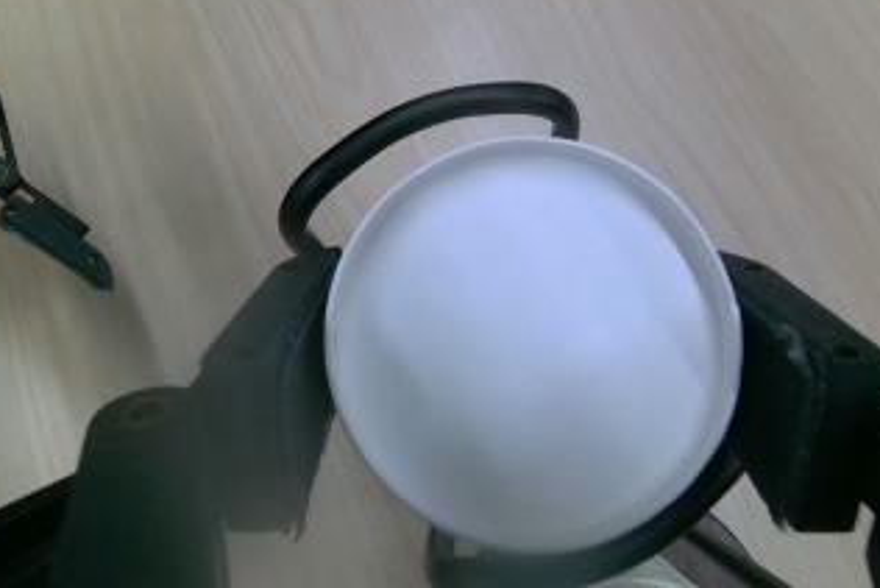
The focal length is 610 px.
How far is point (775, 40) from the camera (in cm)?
26.5
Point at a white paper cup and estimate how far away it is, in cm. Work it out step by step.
Location: (533, 316)
Endpoints: (440, 159), (626, 530)
Apparent size = sqrt((626 - 440)^2 + (530 - 159)^2) = 415 px
Physical size: about 5.3 cm
Distance = focal length * physical size / apparent size = 610 * 5.3 / 415 = 7.8 cm
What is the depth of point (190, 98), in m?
0.266
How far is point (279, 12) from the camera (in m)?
0.275
